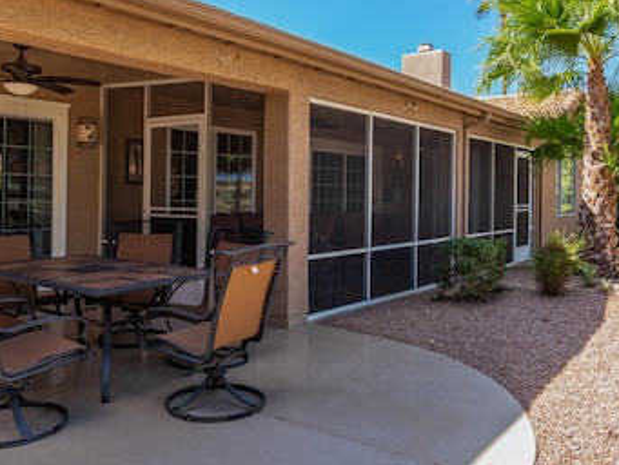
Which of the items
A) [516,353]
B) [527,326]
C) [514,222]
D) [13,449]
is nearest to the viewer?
[13,449]

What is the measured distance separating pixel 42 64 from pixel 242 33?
3519 mm

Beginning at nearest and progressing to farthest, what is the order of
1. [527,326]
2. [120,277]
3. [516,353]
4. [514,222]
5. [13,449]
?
[13,449] → [120,277] → [516,353] → [527,326] → [514,222]

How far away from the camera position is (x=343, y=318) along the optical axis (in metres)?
7.53

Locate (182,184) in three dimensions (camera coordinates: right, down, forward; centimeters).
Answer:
(-171, -66, 829)

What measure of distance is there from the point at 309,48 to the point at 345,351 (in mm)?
3102

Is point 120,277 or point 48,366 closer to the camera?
point 48,366

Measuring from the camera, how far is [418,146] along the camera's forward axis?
9086 millimetres

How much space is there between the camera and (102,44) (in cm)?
484

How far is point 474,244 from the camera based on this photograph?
8.72 metres

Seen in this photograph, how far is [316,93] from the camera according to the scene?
7139 millimetres

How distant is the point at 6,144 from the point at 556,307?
7.61 m

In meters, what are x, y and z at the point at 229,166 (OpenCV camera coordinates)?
(-1.10, -0.92, 8.45)

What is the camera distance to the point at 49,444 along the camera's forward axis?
12.7ft

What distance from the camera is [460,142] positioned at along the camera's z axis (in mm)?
10266

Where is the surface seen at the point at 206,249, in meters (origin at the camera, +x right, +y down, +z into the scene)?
(-1.33, 0.21, 8.00)

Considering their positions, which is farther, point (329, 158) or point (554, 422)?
point (329, 158)

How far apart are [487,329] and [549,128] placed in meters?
5.83

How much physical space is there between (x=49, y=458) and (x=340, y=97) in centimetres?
518

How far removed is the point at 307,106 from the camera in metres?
7.04

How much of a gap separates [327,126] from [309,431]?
4.19 m

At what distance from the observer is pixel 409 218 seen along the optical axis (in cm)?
898

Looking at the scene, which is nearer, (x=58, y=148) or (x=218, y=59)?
(x=218, y=59)
